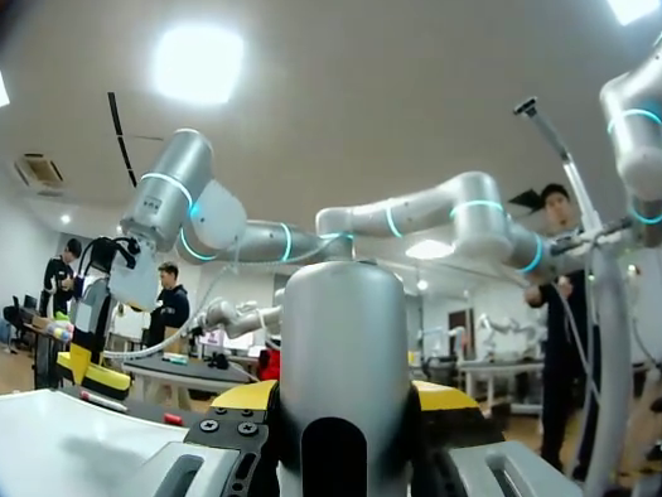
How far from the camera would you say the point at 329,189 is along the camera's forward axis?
2.96 metres

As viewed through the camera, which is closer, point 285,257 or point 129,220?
point 129,220

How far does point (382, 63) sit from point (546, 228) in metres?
3.51

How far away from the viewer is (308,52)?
4.756ft

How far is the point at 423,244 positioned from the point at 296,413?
420.7cm

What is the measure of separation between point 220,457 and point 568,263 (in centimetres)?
91.8

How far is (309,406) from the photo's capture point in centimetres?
7.3

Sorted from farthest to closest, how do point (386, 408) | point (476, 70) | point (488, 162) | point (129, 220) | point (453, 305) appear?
1. point (453, 305)
2. point (488, 162)
3. point (476, 70)
4. point (129, 220)
5. point (386, 408)

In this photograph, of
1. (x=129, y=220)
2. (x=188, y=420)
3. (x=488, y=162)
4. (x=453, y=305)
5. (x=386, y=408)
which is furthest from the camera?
(x=453, y=305)

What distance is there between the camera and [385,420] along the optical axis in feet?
0.23

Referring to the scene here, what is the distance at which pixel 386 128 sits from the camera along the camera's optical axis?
2.07m

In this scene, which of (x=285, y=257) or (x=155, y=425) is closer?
(x=155, y=425)

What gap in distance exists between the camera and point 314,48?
1.42 meters

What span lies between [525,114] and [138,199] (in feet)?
3.11

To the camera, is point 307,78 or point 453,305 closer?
point 307,78

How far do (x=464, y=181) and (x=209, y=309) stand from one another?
4.595 feet

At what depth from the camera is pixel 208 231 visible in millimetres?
413

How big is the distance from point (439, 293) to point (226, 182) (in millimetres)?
4519

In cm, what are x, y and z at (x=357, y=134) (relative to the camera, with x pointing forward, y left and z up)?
(217.5, -21.7, 99.9)

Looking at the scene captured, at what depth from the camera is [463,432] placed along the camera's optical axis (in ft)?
0.19

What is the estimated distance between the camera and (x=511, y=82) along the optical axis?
1370 mm

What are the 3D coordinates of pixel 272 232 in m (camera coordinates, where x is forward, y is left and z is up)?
(0.576, 0.127, 0.035)

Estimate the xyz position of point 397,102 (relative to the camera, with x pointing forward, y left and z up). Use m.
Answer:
(1.809, -0.494, 1.141)
